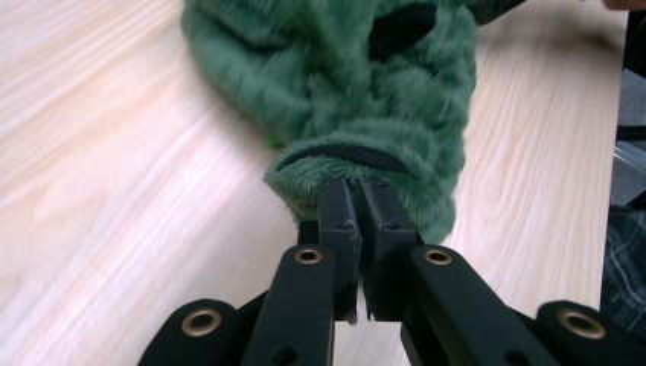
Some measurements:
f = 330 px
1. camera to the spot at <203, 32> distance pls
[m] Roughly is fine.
0.18
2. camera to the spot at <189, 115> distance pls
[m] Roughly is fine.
0.17
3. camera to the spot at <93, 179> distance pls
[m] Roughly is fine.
0.15
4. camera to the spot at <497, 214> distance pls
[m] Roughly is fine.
0.18
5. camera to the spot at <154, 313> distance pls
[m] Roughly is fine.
0.13
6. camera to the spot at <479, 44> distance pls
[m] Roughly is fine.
0.25
